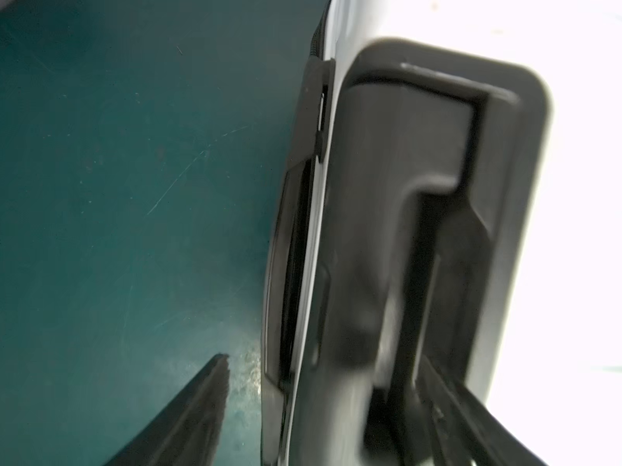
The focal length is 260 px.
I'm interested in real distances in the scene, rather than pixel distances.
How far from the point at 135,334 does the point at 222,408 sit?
22.6cm

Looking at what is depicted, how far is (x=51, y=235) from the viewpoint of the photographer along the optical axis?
0.838 ft

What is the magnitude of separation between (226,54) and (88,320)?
28.0 centimetres

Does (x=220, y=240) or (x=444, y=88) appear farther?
(x=220, y=240)

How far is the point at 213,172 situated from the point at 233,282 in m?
0.110

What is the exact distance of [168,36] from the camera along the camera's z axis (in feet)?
0.863

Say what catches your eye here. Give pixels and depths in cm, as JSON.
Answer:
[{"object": "black handle", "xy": [421, 160], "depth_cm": 8.2}]

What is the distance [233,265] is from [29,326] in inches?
7.27

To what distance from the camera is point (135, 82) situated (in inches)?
10.26

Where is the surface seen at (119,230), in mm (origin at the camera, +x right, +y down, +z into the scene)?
(-184, -3, 264)

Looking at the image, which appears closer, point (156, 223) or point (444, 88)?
point (444, 88)

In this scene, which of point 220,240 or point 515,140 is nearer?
point 515,140

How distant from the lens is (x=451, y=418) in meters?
0.076

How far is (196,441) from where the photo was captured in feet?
0.269

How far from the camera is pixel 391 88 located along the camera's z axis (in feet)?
0.267

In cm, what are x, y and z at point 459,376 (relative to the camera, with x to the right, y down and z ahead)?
(5.5, 5.0, 9.4)

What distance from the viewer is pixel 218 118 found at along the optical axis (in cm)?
27.3

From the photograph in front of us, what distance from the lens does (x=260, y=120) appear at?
0.915 ft
